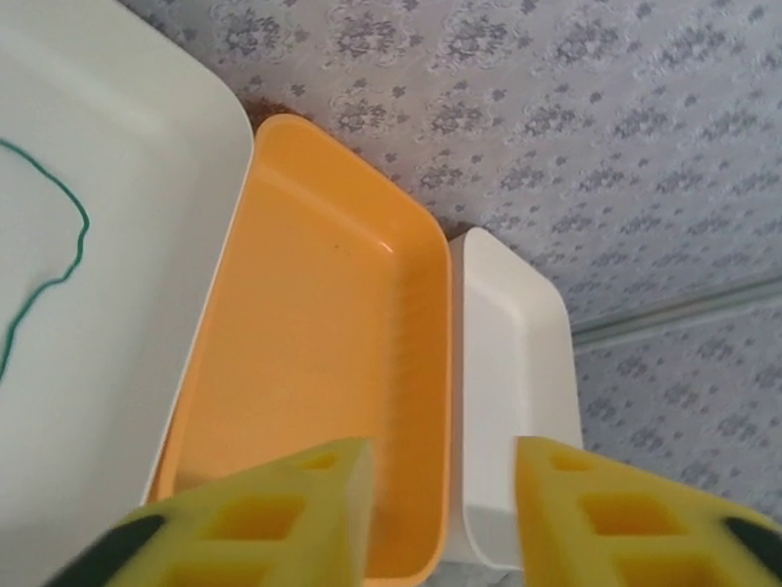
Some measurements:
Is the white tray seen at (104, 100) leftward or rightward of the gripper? left
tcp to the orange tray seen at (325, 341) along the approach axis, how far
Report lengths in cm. 33.6 cm
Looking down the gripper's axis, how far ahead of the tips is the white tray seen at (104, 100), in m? 0.325 m
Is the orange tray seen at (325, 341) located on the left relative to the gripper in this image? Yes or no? yes
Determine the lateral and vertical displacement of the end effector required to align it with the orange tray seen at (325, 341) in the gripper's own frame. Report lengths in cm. left 10.5 cm and down 19.7 cm
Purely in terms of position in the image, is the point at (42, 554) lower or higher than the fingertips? lower
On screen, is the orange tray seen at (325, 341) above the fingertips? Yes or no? yes
